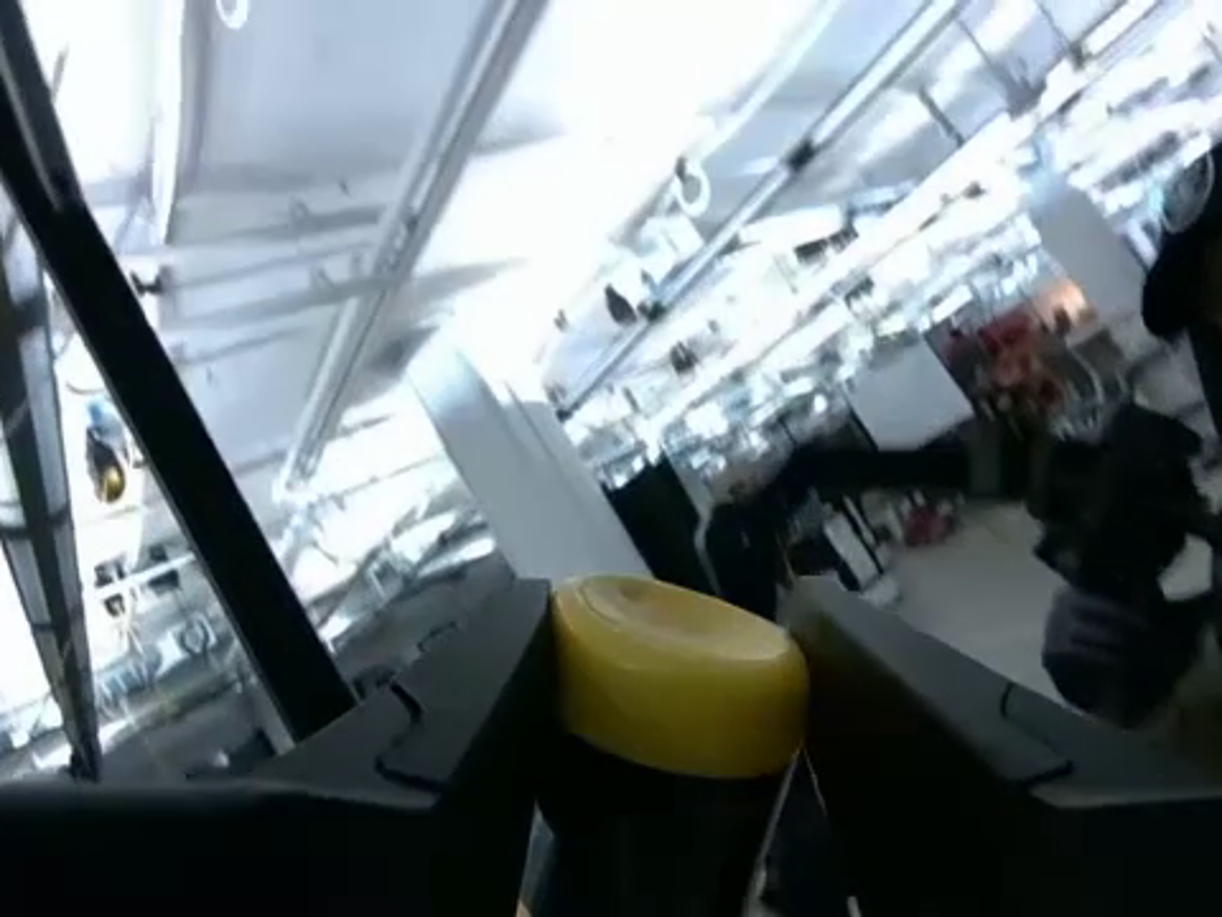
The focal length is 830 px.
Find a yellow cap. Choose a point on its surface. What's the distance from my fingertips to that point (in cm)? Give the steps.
Where the fingertips would meet: at (677, 611), depth ≈ 11.0 cm
Yellow cap: at (681, 671), depth ≈ 8.8 cm
Forward = object depth - fingertip depth = 8.8 - 11.0 = -2.2 cm
Right of the fingertips ≈ -0.2 cm
Down from the fingertips ≈ 0.3 cm
Straight-line distance = √(forward² + right² + down²) = √((-2.2)² + (-0.2)² + 0.3²) = 2.2 cm
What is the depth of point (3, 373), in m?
1.857
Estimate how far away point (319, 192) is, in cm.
306.9
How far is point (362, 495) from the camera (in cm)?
522.5
